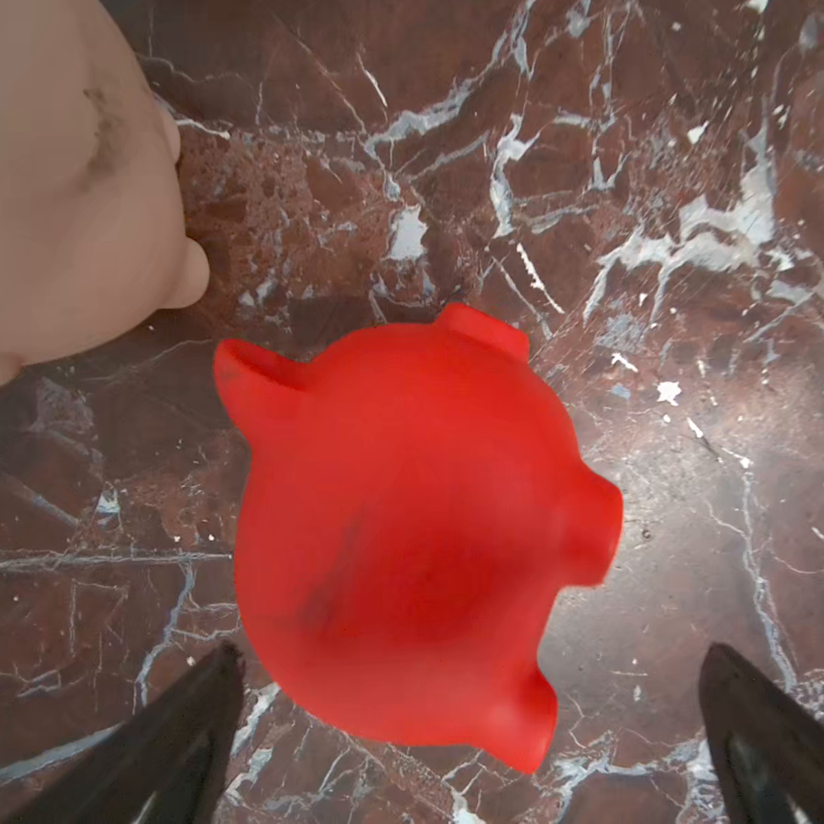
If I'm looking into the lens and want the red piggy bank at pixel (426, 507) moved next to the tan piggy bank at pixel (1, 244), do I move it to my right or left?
right

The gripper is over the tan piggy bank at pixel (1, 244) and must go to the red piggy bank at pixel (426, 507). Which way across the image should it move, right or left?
right

